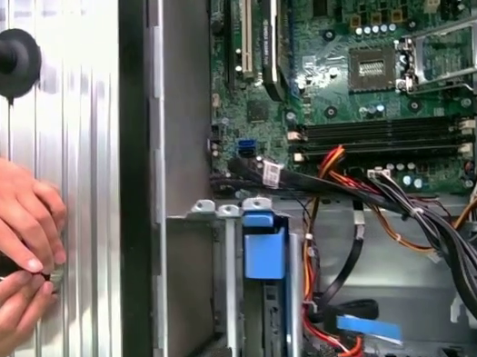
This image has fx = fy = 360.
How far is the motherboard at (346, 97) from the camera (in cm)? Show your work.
Physical span ≈ 24.4 cm
Edges: (212, 97), (474, 97)
Apparent span = 474 − 212 = 262 px
Distance = focal length × physical span ÷ apparent span = 360 × 24.4 ÷ 262 = 33.5 cm
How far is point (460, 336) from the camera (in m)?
0.33
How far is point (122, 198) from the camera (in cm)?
21.7
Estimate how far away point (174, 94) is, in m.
0.28
